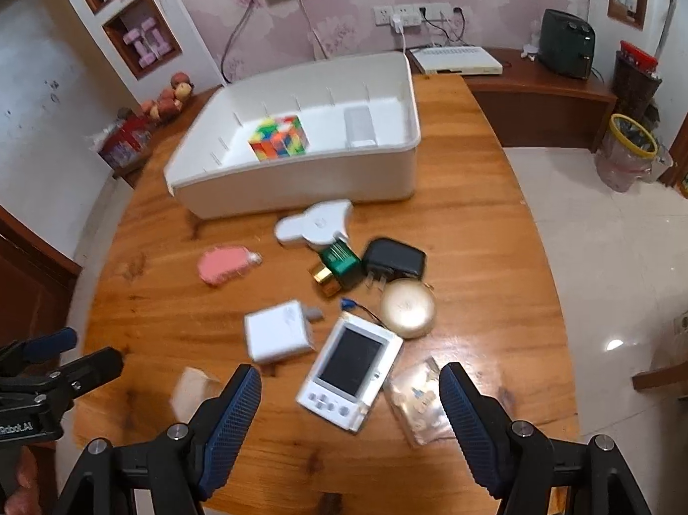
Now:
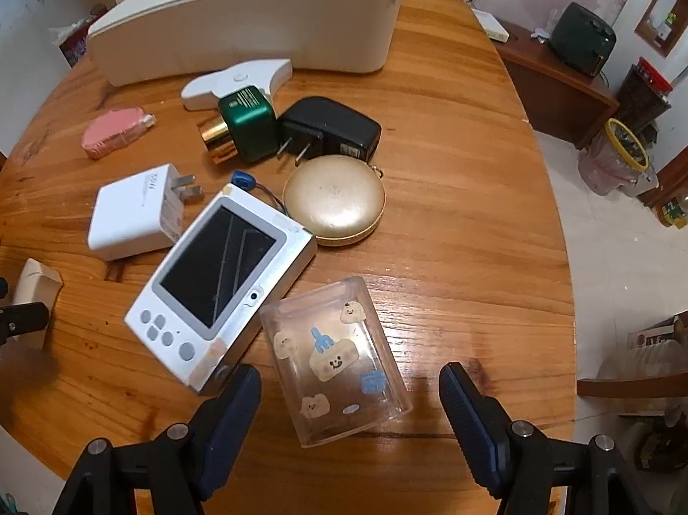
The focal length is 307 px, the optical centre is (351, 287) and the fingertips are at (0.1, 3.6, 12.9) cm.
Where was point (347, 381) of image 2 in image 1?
[433, 410]
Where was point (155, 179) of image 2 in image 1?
[292, 313]
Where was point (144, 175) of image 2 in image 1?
[281, 309]
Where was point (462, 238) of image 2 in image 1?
[488, 314]
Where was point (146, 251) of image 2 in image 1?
[294, 356]
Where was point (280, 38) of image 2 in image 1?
[338, 184]
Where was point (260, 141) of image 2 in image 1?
[353, 276]
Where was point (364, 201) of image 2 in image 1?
[426, 310]
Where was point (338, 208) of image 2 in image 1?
[412, 318]
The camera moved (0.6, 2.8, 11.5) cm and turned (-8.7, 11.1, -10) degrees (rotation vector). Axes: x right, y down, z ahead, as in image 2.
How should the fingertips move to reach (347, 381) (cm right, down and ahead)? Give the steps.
In image 1: (433, 410)
Lens distortion: too large to triangulate
Estimated depth ≈ 11.0 cm
Right of the camera = (x − centre x) × depth ÷ focal length = (347 − 351) × 11.0 ÷ 307 = -0.1 cm
Down from the camera = (y − centre y) × depth ÷ focal length = (381 − 287) × 11.0 ÷ 307 = 3.4 cm
From the fingertips = (right, down, depth) − fingertips = (-0.1, 3.4, 11.0) − (0.1, 3.6, 12.9) = (-0.2, -0.2, -1.9) cm
If I closed now, would that point be between the fingertips? yes
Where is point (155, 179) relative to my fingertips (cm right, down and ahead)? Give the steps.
In image 1: (292, 313)
Lens distortion: too large to triangulate
Estimated depth ≈ 13.5 cm
Right of the camera ≈ -10.7 cm
Down from the camera ≈ -5.9 cm
From the fingertips = (right, down, depth) − fingertips = (-10.7, -5.9, 13.5) − (0.1, 3.6, 12.9) = (-10.8, -9.5, 0.6) cm
If I closed now, would that point be between the fingertips? no
